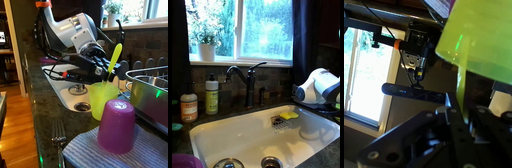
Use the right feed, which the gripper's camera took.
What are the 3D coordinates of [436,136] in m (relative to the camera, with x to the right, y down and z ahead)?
(0.006, 0.038, 0.123)

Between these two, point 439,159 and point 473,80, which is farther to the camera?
point 473,80

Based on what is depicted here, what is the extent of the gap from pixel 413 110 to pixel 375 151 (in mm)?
1553

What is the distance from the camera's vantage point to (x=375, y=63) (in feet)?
5.516

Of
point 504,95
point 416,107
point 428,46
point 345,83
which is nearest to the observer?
point 428,46

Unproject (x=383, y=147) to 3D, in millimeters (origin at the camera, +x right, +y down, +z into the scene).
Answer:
(-23, 33, 89)

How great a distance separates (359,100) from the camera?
6.028ft

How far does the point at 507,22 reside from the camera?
99 millimetres

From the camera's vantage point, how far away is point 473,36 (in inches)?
4.23

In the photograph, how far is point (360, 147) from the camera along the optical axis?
6.040ft

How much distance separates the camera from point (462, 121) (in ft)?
0.351

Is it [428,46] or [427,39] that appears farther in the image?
[427,39]

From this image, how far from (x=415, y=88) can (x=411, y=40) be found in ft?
2.988

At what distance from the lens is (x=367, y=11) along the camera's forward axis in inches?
51.94

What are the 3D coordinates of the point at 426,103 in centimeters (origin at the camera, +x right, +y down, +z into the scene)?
(-1.8, 18.1, 156.9)

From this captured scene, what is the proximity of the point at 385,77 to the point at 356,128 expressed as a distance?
0.649m

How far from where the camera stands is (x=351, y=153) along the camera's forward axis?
1.889 metres

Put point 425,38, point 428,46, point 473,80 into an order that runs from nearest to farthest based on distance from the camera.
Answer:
point 428,46 → point 425,38 → point 473,80

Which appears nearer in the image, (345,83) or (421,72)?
(421,72)

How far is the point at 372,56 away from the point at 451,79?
81.3cm

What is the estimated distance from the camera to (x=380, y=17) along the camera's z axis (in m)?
1.388

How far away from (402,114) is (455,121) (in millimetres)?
1600

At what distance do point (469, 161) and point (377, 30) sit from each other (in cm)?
52.3
